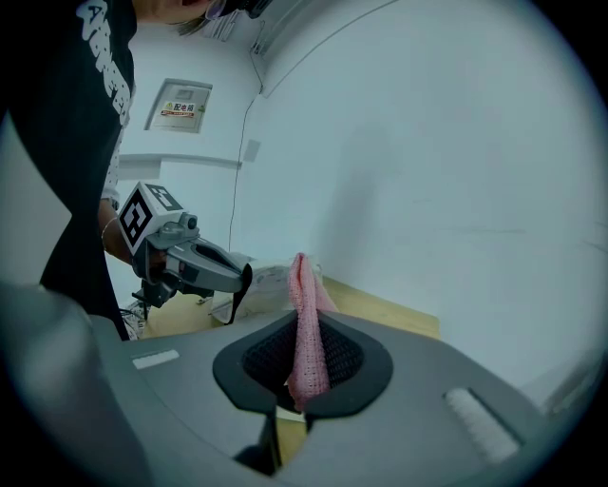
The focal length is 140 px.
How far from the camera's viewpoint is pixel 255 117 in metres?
1.012

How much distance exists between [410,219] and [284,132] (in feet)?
2.823

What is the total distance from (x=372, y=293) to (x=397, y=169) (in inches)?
15.36

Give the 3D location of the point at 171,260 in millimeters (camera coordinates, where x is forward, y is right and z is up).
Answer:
(133, -158, -25)

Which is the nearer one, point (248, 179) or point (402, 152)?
point (402, 152)

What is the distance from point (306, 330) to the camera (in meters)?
0.082

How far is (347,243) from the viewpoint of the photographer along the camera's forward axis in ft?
1.656

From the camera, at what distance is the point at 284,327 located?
0.256 feet

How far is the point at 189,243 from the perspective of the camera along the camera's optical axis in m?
0.168

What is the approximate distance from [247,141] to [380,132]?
1063 mm

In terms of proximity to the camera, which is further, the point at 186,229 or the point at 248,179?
the point at 248,179

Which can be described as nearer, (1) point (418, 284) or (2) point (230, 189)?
(1) point (418, 284)

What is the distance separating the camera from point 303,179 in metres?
0.668

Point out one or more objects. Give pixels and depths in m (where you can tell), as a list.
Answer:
- cloth (306,323): 0.085 m
- umbrella (271,281)

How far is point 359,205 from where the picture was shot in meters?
0.456

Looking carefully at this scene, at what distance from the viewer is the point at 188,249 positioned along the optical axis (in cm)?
15.5

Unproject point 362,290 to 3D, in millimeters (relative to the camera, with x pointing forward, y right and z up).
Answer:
(463, 200, -179)

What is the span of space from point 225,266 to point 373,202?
43.0cm
